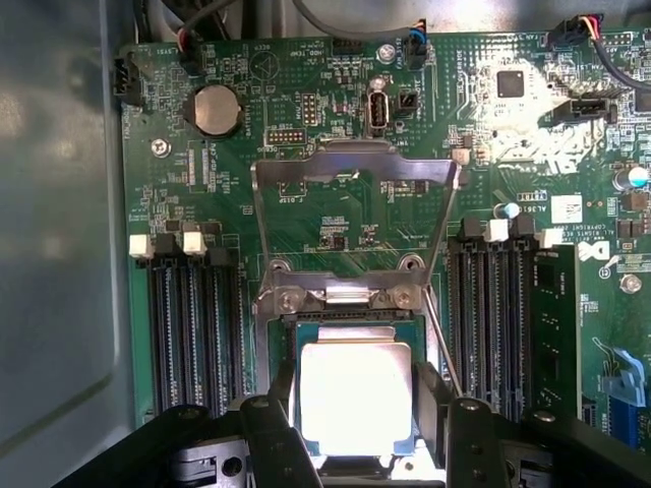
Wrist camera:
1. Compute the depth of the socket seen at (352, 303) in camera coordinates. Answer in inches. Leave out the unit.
6.4
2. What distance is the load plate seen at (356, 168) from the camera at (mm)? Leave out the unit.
116
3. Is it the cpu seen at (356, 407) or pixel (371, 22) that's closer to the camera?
cpu seen at (356, 407)
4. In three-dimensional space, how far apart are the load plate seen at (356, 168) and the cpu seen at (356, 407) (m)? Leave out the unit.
0.079
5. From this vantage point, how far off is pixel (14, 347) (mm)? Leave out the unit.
108
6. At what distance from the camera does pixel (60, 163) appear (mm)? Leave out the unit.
130
